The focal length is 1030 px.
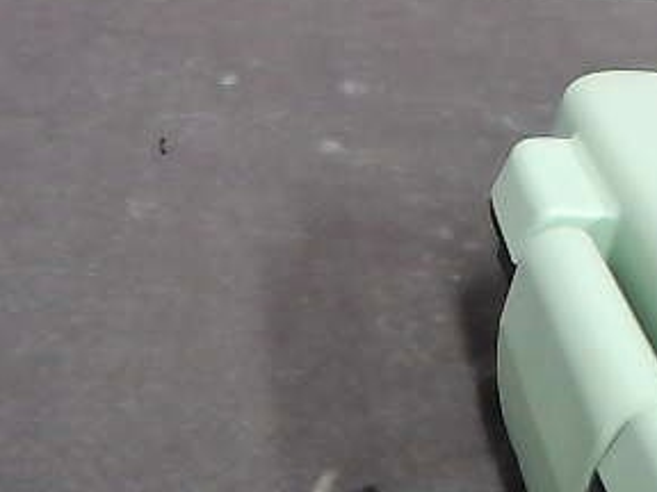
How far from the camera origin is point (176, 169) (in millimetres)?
436

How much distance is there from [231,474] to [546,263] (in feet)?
0.343

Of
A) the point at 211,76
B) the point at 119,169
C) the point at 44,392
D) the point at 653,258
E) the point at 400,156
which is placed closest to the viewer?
the point at 653,258

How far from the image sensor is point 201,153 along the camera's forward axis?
0.451 metres

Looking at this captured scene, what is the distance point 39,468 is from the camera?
282 mm

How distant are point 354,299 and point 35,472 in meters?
0.131

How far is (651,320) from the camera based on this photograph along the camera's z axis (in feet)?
0.815

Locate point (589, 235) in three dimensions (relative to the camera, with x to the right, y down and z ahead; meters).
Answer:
(0.070, -0.003, 0.275)

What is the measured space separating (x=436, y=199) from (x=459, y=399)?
13.2 cm

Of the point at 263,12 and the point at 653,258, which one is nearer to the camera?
the point at 653,258

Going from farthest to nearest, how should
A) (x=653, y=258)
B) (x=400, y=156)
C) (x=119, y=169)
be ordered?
(x=400, y=156), (x=119, y=169), (x=653, y=258)

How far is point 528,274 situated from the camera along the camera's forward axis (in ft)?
0.901

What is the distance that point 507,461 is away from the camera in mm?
304

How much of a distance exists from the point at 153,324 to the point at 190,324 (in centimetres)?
1.2

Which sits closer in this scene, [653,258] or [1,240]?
[653,258]

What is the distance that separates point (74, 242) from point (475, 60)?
28.7 centimetres

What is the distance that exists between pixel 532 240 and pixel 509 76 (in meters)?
0.307

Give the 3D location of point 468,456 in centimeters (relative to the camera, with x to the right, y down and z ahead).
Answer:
(4.1, 6.2, 30.4)

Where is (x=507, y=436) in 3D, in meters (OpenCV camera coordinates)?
(0.054, 0.058, 0.313)

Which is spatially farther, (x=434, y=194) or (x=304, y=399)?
(x=434, y=194)

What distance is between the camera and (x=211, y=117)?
0.484 meters

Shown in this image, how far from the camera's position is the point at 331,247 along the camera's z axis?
0.397m

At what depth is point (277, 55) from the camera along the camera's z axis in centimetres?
55.8
